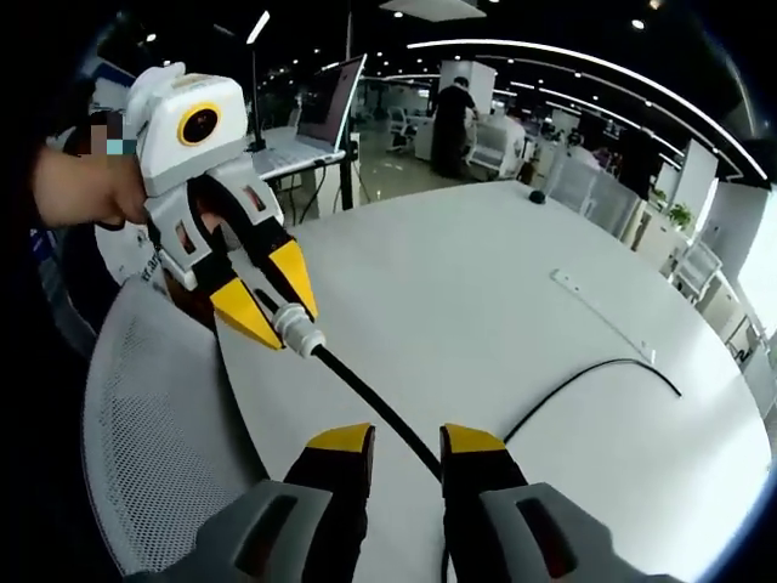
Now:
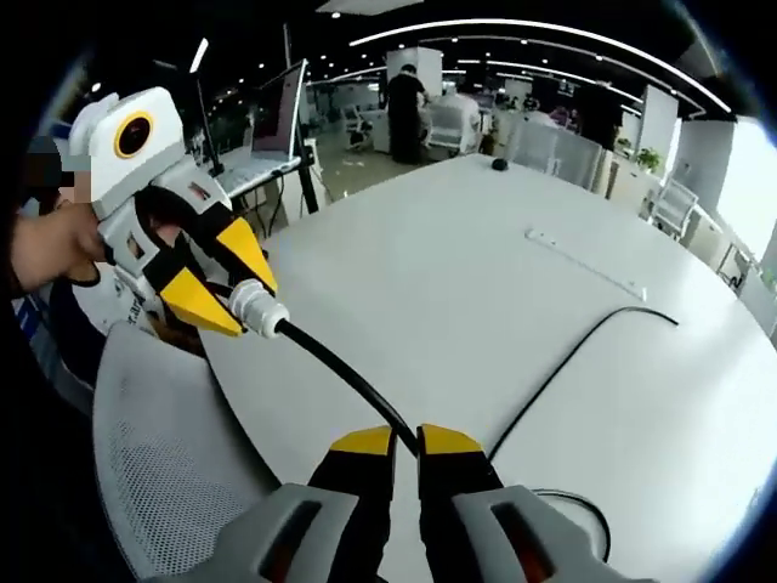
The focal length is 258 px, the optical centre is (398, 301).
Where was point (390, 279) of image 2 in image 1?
[413, 295]
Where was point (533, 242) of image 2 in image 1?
[556, 283]
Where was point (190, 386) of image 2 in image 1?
[193, 358]
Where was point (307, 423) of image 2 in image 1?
[308, 421]
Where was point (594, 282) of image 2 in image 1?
[607, 334]
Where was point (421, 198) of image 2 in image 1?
[456, 217]
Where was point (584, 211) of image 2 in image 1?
[610, 261]
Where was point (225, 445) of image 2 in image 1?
[219, 425]
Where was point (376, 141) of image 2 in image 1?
[418, 147]
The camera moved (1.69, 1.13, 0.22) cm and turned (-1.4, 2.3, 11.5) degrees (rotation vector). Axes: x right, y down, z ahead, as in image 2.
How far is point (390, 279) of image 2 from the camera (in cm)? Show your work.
Same point in image 1: (413, 295)
Lens distortion: small
Corrected for the turn = (413, 295) rotated by (1.4, -2.3, -11.5) degrees = (401, 287)
Disparity in x = 401 − 390 = 11 px
Pixels from centre = 401 − 398 = 3 px
Depth = (focal length × move right − pixels from centre × move ahead) ÷ disparity = (258 × 1.69 − 3 × 0.22) ÷ 11 = (436.02 − 0.66) ÷ 11 = 435.36 ÷ 11 = 39.6 cm
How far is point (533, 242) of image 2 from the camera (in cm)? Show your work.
Same point in image 1: (556, 283)
Lens distortion: too large to triangulate
Depth by eye ≈ 46.0 cm
